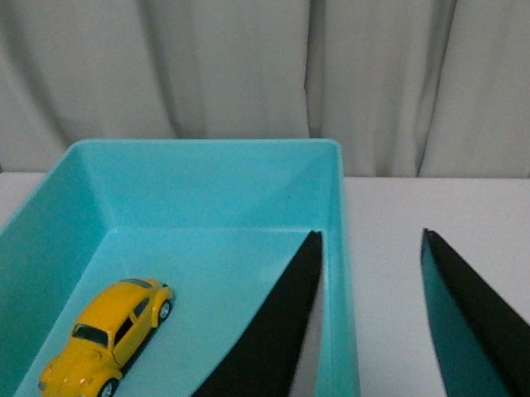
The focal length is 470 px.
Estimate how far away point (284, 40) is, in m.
0.439
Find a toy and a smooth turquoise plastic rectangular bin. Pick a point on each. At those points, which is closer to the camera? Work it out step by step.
Toy: pixel (81, 380), depth ≈ 29.5 cm
Smooth turquoise plastic rectangular bin: pixel (209, 217), depth ≈ 46.0 cm
Compare the depths: 29.5 < 46.0
Closer to the camera: toy
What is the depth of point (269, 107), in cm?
48.6
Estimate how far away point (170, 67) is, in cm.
47.9
